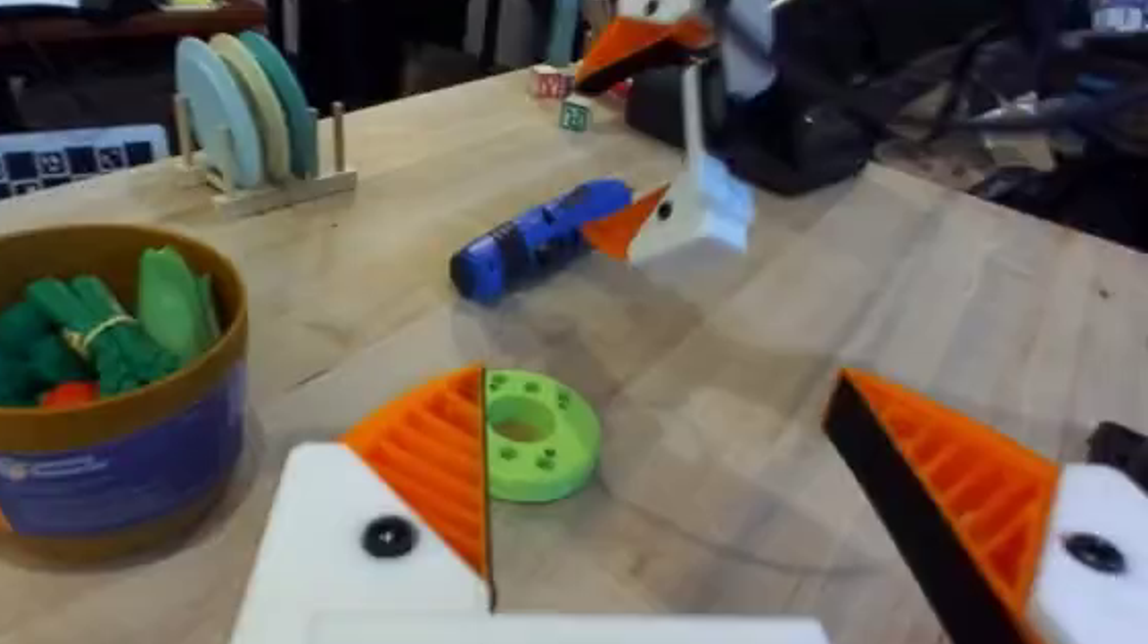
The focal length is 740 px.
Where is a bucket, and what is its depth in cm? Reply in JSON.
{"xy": [86, 483], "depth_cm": 28.1}
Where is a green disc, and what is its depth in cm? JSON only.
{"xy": [541, 422], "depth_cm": 41.5}
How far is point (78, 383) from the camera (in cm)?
31.5
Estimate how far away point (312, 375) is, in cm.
44.1
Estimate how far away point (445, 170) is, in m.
0.706
